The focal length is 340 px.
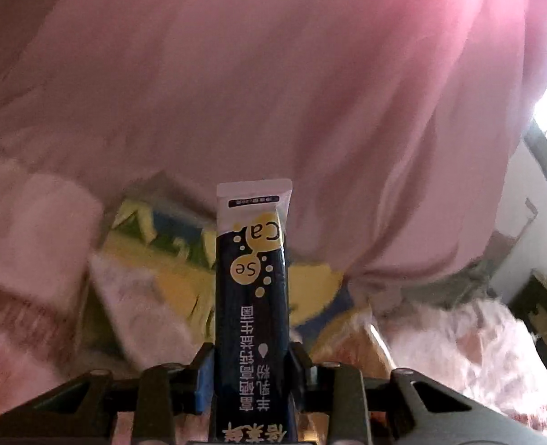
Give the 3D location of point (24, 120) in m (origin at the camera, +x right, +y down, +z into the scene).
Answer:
(-0.390, -0.181, 0.412)

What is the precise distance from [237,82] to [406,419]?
0.525 m

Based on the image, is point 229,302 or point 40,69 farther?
point 40,69

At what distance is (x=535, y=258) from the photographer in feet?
2.829

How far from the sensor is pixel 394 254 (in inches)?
21.22

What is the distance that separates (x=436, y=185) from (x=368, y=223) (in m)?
0.131

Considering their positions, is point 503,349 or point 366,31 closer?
point 366,31

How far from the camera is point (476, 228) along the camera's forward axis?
53.7cm

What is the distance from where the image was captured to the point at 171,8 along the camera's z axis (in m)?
0.419

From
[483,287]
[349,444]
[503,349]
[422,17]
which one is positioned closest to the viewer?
[349,444]

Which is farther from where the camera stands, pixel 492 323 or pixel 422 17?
pixel 492 323

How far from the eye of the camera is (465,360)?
515 millimetres

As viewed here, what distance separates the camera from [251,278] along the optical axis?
0.484 feet

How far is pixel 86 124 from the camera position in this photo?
475 mm

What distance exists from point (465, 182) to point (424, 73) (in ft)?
0.652

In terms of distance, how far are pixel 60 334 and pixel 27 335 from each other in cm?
3.1

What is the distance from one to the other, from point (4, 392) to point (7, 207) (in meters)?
0.205

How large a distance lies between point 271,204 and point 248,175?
0.380 metres

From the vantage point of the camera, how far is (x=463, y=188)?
50.4cm

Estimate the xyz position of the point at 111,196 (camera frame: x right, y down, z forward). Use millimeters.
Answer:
(-206, -38, 394)

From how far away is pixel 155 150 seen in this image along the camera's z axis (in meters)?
0.516

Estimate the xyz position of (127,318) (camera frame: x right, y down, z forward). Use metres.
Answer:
(-0.119, 0.076, 0.248)

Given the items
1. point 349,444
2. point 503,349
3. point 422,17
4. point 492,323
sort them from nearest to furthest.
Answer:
point 349,444 → point 422,17 → point 503,349 → point 492,323
